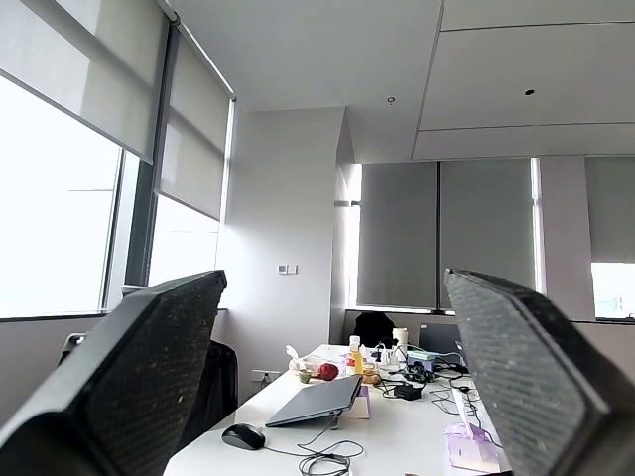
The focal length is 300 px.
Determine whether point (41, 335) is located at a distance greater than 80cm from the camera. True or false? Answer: true
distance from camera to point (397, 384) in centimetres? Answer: 120.6
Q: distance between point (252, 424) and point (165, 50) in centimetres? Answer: 224.7
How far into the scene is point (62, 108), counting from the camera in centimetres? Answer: 131.2
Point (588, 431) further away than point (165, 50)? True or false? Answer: false
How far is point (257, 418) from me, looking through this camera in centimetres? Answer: 83.1
